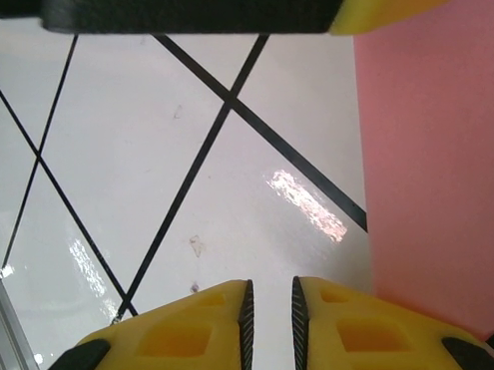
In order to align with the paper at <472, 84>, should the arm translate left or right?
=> Right.
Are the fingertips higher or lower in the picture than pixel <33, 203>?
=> Lower.
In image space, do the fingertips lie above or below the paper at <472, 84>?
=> Below.
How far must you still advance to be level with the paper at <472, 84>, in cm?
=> Approx. 1.5 centimetres.
